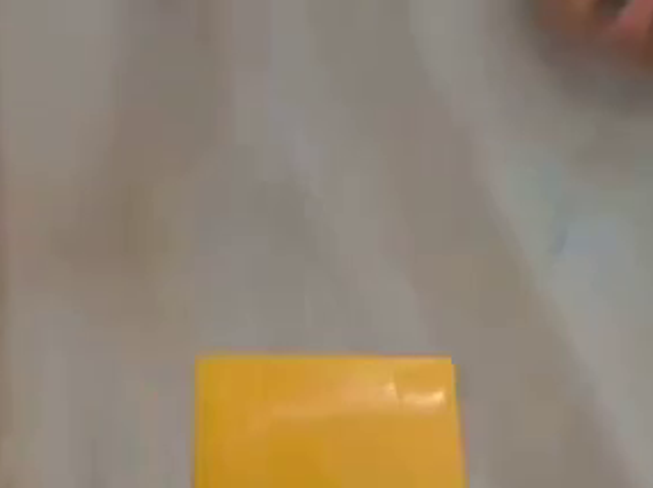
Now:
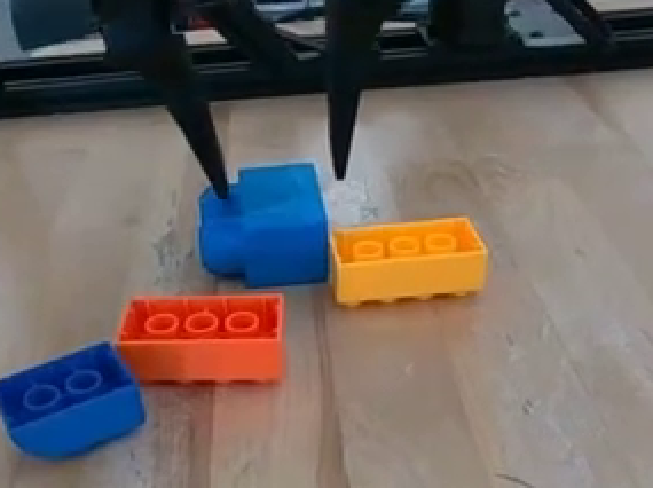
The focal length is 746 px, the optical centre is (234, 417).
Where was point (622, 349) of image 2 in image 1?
[305, 161]
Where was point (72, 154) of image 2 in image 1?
out of view
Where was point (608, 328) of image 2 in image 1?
[296, 137]
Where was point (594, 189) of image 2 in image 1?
out of view
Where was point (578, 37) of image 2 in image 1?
out of view
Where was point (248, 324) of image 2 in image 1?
out of view
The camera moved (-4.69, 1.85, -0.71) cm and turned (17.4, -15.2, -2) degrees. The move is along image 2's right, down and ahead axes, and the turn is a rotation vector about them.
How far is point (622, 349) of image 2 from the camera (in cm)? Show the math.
Match in image 1: (305, 161)
Lens distortion: small
With the camera's turn undone = (305, 161) rotated by (-17.4, 15.2, 2) degrees = (512, 396)
Parallax in x = 512 − 622 = -110 px
Pixels from centre = 512 − 234 = 278 px
Depth = (focal length × move right − pixels from centre × move ahead) ÷ parallax = (746 × (-4.69) − 278 × (-0.71)) ÷ (-110) = (-3498.74 − (-197.38)) ÷ (-110) = -3301.36 ÷ (-110) = 30.0 cm
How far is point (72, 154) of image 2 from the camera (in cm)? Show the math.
Match in image 1: out of view, so can't triangulate
Estimated depth ≈ 48.8 cm
